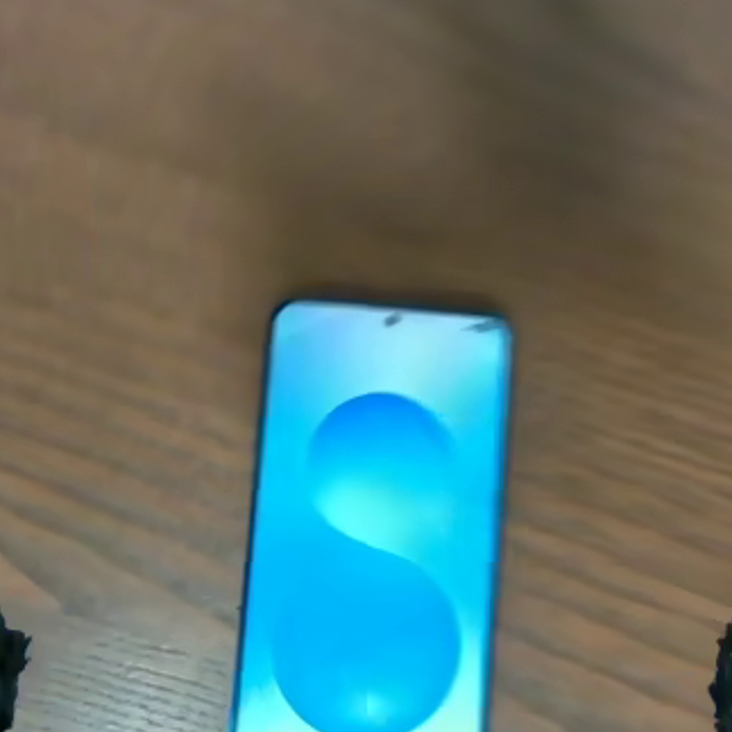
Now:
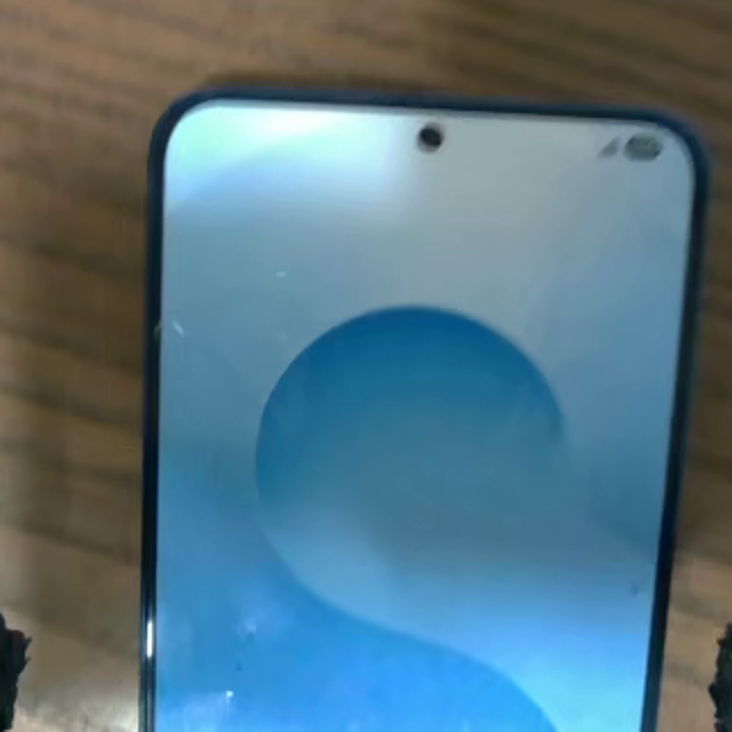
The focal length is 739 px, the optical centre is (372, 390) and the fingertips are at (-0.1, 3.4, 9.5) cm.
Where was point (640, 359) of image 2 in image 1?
[482, 415]
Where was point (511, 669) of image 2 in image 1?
[422, 568]
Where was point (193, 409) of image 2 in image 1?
[279, 439]
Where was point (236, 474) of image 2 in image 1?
[297, 470]
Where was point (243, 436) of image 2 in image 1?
[302, 452]
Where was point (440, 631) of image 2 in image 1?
[389, 544]
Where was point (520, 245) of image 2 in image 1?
[428, 367]
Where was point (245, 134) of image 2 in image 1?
[311, 317]
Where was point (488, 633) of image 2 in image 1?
[413, 544]
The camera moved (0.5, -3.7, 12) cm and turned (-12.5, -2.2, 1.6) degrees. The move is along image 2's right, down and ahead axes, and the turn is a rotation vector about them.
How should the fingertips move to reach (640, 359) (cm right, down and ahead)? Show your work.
Match in image 1: (482, 415)
Lens distortion: small
With the camera's turn undone = (482, 415) rotated by (12.5, 2.2, -1.6) degrees = (512, 248)
Disparity in x = 512 - 640 = -128 px
Pixels from centre = 512 - 372 = 140 px
Depth = (focal length * move right - pixels from centre * move ahead) / disparity = (739 * 0.5 - 140 * 12) / (-128) = (369.5 - 1680) / (-128) = -1310.5 / (-128) = 10.2 cm
Right of the camera = (x - centre x) * depth / focal length = (640 - 372) * 10.2 / 739 = 3.7 cm
Down from the camera = (y - centre y) * depth / focal length = (359 - 390) * 10.2 / 739 = -0.4 cm
From the fingertips = (right, down, depth) - fingertips = (3.7, -0.4, 10.2) - (-0.1, 3.4, 9.5) = (3.8, -3.8, 0.7) cm
Would closing now pinch that exact spot? no
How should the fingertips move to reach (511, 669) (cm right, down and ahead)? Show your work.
Match in image 1: (422, 568)
Lens distortion: small
With the camera's turn undone = (422, 568) rotated by (12.5, 2.2, -1.6) degrees = (452, 402)
Disparity in y = 402 - 669 = -267 px
Pixels from centre = 402 - 390 = 12 px
Depth = (focal length * move down - pixels from centre * move ahead) / disparity = (739 * (-3.7) - 12 * 12) / (-267) = (-2734.3 - 144) / (-267) = -2878.3 / (-267) = 10.8 cm
Right of the camera = (x - centre x) * depth / focal length = (511 - 372) * 10.8 / 739 = 2.0 cm
Down from the camera = (y - centre y) * depth / focal length = (669 - 390) * 10.8 / 739 = 4.1 cm
From the fingertips = (right, down, depth) - fingertips = (2.0, 4.1, 10.8) - (-0.1, 3.4, 9.5) = (2.1, 0.7, 1.3) cm
Would closing now pinch that exact spot? maybe
